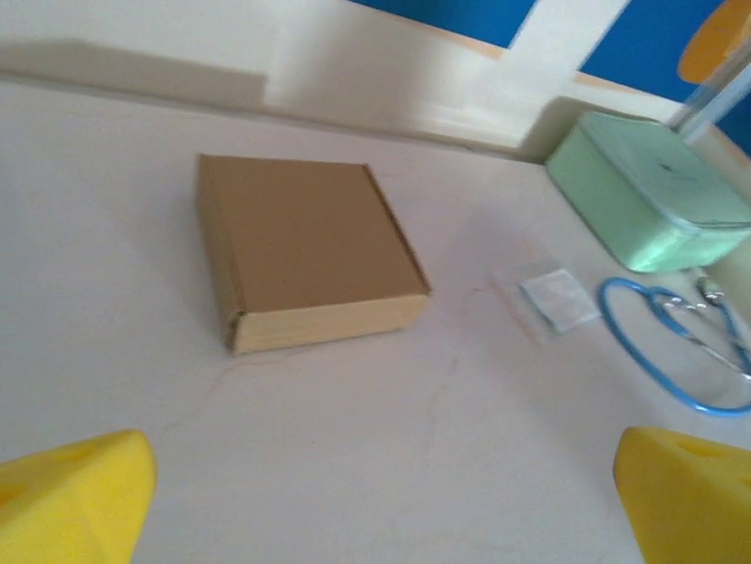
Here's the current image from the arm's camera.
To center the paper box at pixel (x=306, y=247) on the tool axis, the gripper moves 5.5 centimetres left and 5.4 centimetres down.
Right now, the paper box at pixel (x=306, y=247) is 26.3 centimetres from the gripper tips.
